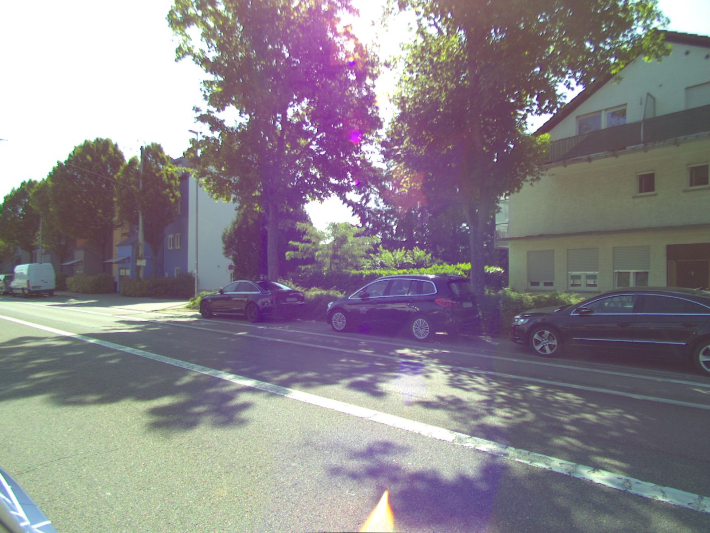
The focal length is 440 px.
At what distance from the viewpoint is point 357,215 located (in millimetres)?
37088

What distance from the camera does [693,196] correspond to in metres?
15.4

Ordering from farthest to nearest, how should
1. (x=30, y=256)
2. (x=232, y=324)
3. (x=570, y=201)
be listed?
(x=30, y=256) > (x=570, y=201) > (x=232, y=324)

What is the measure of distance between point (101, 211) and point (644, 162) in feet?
126

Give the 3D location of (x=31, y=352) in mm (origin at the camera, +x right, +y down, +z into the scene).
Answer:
(-6304, 1620, 8662)

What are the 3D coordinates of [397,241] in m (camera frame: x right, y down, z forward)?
(3.67, -2.06, 37.68)

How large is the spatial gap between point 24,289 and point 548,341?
3999cm

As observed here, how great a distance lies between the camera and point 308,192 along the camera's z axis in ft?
68.1

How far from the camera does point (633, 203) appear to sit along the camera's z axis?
16.8 meters

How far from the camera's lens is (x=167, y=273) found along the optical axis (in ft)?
121

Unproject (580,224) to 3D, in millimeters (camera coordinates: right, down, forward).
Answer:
(9330, -1708, 18275)

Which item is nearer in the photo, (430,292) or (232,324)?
(430,292)

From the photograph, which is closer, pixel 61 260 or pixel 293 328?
pixel 293 328

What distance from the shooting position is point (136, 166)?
107 ft

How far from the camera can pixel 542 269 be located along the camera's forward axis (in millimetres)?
19535

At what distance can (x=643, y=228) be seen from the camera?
1544cm

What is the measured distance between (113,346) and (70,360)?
1452 millimetres

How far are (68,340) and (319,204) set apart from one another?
13.1 meters

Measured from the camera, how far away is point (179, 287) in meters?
33.4

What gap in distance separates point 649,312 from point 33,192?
6365 centimetres

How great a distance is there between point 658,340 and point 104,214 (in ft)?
133

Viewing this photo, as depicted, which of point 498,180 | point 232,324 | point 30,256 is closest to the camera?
point 498,180

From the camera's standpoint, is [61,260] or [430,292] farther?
[61,260]
